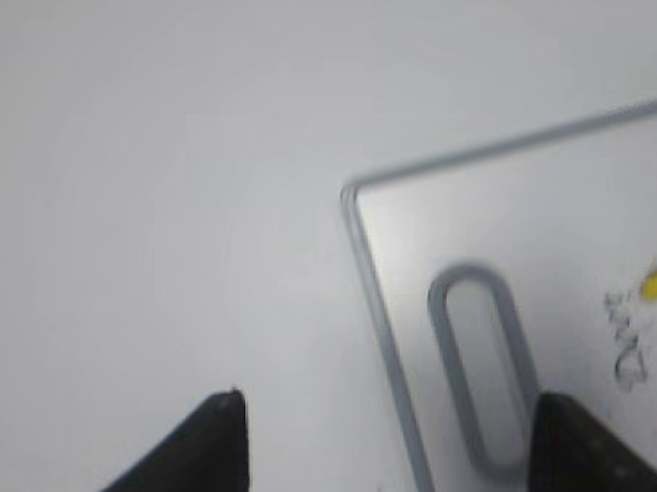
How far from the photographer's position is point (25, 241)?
0.368 m

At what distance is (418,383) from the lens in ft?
1.077

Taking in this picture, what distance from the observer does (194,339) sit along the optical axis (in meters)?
0.351

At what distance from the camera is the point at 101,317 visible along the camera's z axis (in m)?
0.360

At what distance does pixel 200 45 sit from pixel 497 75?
14.5 cm

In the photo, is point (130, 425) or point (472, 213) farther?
point (130, 425)

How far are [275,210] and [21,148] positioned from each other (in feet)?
0.436

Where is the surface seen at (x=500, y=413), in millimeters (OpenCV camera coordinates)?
(78, 77, 322)

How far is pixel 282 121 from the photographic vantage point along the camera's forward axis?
35.1cm

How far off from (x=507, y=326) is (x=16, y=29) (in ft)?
0.933

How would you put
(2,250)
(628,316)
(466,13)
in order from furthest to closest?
1. (2,250)
2. (466,13)
3. (628,316)

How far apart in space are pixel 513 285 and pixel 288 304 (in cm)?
10.7

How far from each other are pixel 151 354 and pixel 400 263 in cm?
12.9

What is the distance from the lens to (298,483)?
0.340 metres

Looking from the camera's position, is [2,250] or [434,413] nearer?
[434,413]

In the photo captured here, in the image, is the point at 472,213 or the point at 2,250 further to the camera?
the point at 2,250

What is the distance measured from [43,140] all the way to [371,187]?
16.7 cm

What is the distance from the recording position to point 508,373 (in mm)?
323

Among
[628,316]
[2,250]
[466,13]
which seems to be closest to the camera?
[628,316]

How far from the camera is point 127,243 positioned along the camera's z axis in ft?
1.180

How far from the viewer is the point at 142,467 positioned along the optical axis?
3.68 inches

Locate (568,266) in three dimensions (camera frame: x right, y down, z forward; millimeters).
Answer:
(109, 9, 320)

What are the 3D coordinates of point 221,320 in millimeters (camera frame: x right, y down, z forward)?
(-52, 36, 350)
